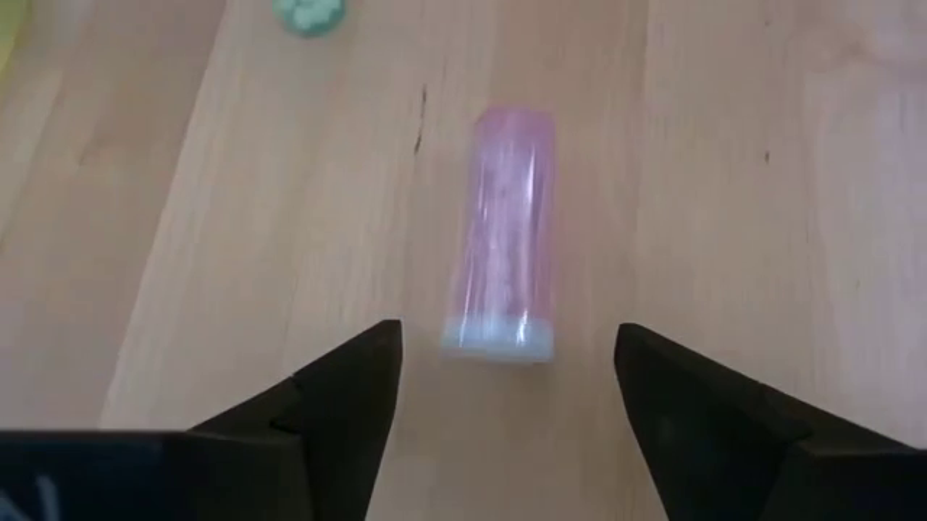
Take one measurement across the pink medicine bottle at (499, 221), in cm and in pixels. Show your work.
Actual size ≈ 7.3 cm
Endpoints: (498, 359), (500, 110)
Size in pixels = √((500 - 498)² + (359 - 110)²) = 249 px
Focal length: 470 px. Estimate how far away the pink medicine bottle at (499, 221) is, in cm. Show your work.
Distance = focal length · actual size / size in pixels = 470 · 7.3 / 249 = 13.8 cm
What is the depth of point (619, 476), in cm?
11.4
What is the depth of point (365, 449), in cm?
8.0
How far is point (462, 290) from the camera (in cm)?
12.7
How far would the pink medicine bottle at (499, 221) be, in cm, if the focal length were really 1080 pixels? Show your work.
Distance = focal length · actual size / size in pixels = 1080 · 7.3 / 249 = 31.7 cm
